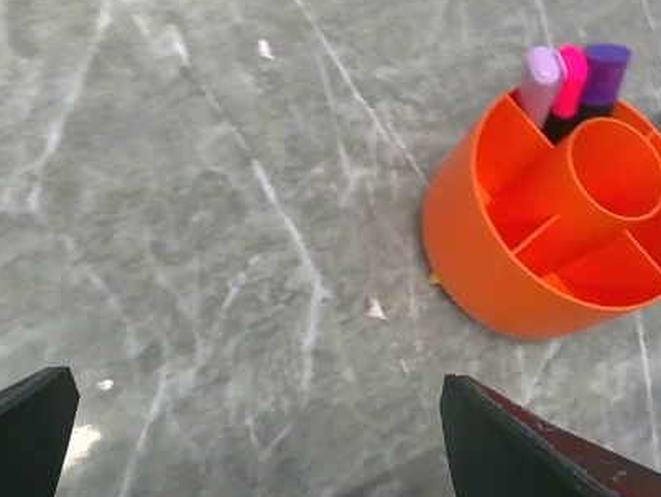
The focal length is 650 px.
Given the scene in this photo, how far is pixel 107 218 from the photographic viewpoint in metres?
0.387

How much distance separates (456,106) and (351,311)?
0.610ft

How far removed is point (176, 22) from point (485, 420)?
0.400m

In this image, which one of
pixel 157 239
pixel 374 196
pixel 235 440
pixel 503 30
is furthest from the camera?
pixel 503 30

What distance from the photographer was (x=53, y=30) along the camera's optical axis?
1.361 ft

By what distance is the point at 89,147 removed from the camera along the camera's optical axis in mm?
398

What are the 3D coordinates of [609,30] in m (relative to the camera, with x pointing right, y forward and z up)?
(0.235, 0.580, 0.183)

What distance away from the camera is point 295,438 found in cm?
38.1

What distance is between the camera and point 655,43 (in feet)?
1.947

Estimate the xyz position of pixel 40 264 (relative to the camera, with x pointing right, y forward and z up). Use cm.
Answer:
(-17.0, 36.5, -0.9)

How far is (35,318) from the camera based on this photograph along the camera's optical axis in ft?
1.163

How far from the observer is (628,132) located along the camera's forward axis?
0.383m

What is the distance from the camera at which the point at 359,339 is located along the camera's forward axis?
41.5cm

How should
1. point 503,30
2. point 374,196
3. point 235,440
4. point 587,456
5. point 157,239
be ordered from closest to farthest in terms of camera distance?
point 587,456, point 235,440, point 157,239, point 374,196, point 503,30

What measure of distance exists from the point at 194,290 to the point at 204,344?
0.034 meters

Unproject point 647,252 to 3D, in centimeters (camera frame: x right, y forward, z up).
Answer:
(19.9, 42.0, -0.3)

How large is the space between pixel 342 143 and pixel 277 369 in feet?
0.544

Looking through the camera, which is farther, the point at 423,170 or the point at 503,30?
the point at 503,30

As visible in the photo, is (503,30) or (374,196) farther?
(503,30)

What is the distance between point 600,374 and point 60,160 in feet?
1.295

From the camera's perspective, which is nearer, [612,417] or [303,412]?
[303,412]

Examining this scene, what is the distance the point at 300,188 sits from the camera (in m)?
0.436

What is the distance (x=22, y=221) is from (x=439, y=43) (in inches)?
13.08
